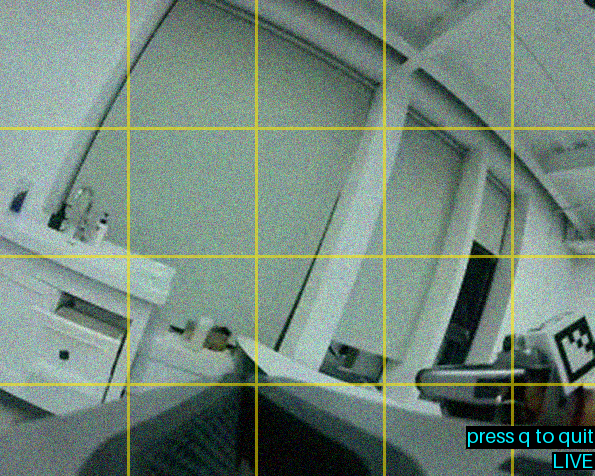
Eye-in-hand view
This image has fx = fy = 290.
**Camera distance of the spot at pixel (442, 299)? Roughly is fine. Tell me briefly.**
It's 2.1 metres away.

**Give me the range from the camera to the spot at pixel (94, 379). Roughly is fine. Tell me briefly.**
Approximately 0.7 metres.

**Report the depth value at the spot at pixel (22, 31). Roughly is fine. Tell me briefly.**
The depth is 1.0 metres.

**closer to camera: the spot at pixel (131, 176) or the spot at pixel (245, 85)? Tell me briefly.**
The spot at pixel (131, 176) is closer.

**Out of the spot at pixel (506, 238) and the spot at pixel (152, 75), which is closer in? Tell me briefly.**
It looks like the spot at pixel (152, 75) is nearer.

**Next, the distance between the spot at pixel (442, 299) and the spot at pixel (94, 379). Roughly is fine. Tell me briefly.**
Somewhere around 2.2 metres.

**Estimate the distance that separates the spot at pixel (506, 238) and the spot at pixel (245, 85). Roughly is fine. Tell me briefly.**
Somewhere around 2.8 metres.

